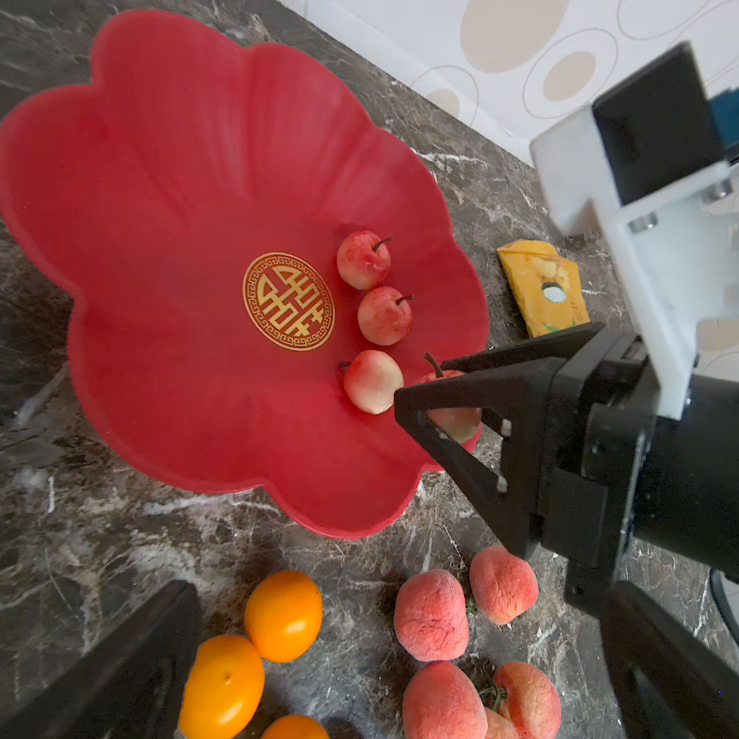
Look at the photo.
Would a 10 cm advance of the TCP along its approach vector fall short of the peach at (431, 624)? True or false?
false
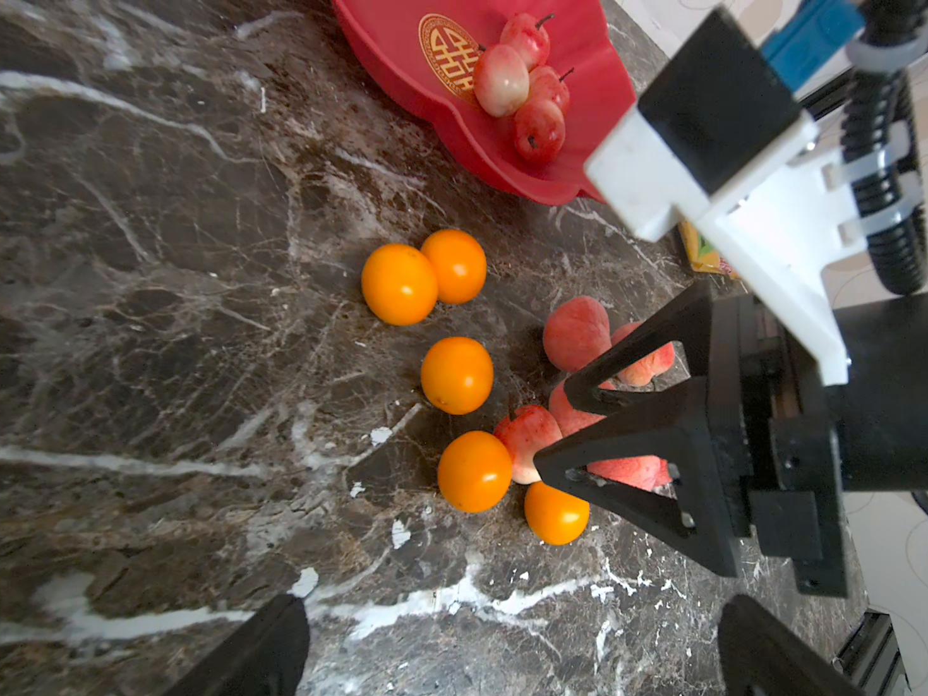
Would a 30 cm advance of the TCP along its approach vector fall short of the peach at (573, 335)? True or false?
false
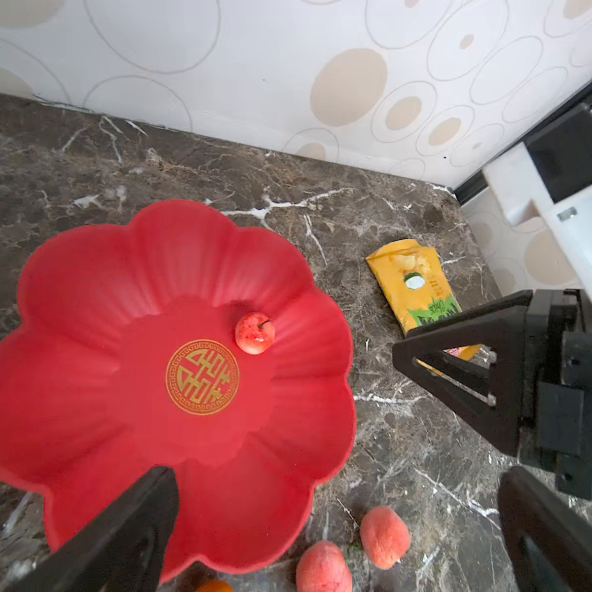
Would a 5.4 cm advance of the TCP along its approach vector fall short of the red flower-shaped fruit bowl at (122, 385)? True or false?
true
